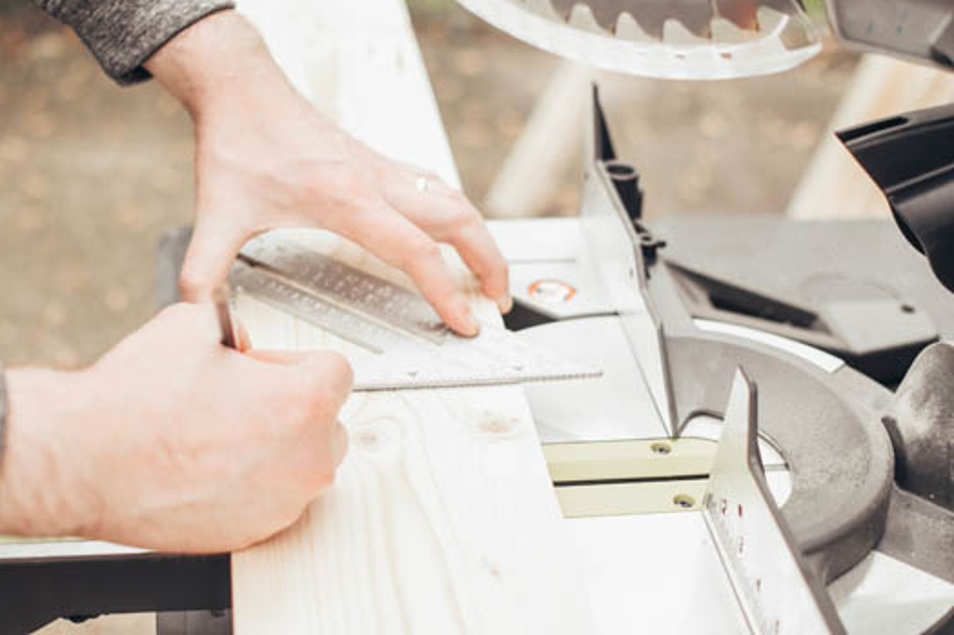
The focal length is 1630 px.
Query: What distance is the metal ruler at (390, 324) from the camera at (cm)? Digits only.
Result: 77.3
